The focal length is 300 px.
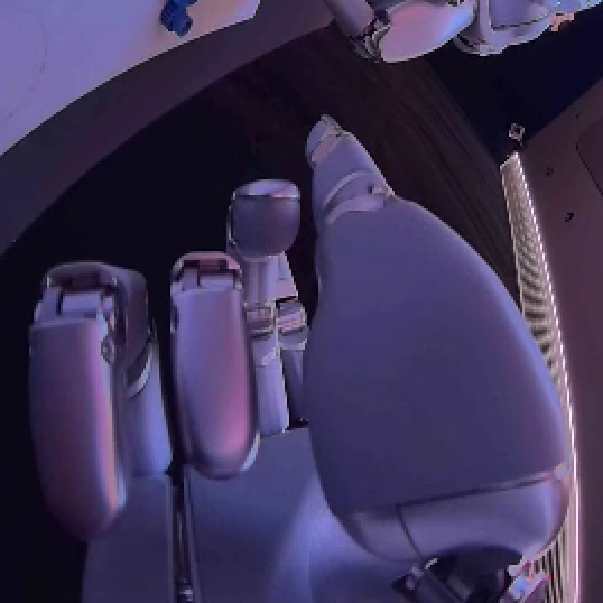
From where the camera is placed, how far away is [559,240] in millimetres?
1613

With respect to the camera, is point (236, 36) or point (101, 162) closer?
point (101, 162)

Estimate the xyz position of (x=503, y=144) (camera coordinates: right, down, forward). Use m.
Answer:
(1.859, -1.122, 2.199)

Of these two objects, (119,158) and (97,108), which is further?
(119,158)

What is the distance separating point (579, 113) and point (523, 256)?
1.23 meters

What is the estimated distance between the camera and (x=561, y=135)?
1784 millimetres

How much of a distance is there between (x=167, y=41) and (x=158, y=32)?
0.062ft

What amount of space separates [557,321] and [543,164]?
121.2cm

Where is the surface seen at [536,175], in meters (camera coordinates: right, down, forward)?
(1.996, -0.802, 1.947)

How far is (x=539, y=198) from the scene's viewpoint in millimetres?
1868

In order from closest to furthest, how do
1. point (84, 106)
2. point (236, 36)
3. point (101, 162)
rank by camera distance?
1. point (84, 106)
2. point (101, 162)
3. point (236, 36)

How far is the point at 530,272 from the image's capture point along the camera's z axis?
177.7 cm

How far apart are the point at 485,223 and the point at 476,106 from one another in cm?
106.0

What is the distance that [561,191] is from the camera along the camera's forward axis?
168.8 centimetres

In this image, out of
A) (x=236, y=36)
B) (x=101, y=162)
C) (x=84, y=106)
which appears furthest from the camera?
(x=236, y=36)

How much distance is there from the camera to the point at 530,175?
201.3 centimetres

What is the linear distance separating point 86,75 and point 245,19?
0.22m

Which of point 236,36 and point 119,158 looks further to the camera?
point 236,36

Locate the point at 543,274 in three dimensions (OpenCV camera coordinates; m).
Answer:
(1.687, -0.097, 1.672)

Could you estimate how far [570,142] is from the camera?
1.69m

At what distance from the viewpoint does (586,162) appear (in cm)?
151.6

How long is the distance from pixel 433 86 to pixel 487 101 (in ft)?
2.68

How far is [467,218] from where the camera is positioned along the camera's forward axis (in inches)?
58.30
